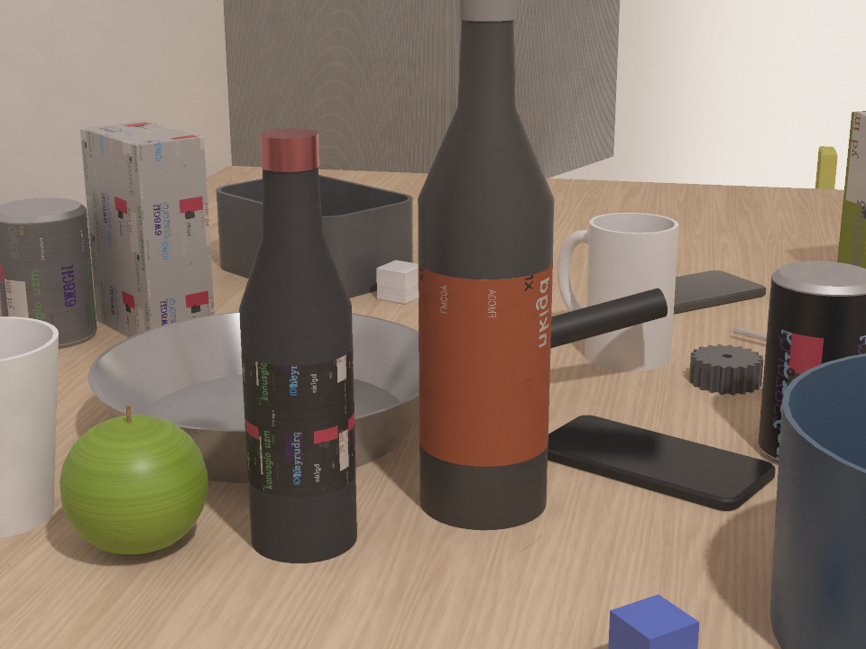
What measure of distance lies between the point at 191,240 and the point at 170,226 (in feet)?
0.08

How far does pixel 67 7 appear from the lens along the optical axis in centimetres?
129.2

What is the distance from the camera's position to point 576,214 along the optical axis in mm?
1484

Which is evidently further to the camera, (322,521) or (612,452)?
(612,452)

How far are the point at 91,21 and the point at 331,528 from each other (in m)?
0.81

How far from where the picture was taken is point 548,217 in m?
0.72

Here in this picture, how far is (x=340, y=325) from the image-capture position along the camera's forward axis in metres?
0.69

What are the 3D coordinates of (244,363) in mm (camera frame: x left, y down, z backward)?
(100, 21, -698)

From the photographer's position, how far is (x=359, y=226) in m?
1.17

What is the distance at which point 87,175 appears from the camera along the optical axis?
1.08m

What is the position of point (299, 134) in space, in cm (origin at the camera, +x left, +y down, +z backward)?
(6.8, -9.7, -66.9)

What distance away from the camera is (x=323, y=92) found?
412.0 cm

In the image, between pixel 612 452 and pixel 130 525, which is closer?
pixel 130 525

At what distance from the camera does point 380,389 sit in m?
0.95

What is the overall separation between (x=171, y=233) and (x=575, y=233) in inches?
12.57

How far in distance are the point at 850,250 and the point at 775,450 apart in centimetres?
37.5

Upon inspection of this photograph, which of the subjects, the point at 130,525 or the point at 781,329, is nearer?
the point at 130,525
